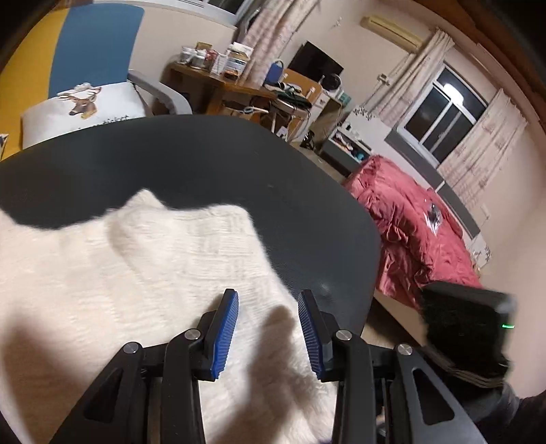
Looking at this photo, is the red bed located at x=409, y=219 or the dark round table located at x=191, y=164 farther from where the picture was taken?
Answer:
the red bed
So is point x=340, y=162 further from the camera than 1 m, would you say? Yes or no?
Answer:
yes
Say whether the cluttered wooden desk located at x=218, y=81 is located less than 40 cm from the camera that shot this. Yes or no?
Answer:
no
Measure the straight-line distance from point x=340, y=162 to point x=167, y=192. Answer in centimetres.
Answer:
253.4 cm
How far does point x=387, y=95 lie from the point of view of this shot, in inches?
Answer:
76.2 in
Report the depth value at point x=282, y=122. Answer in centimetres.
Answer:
166.6 cm
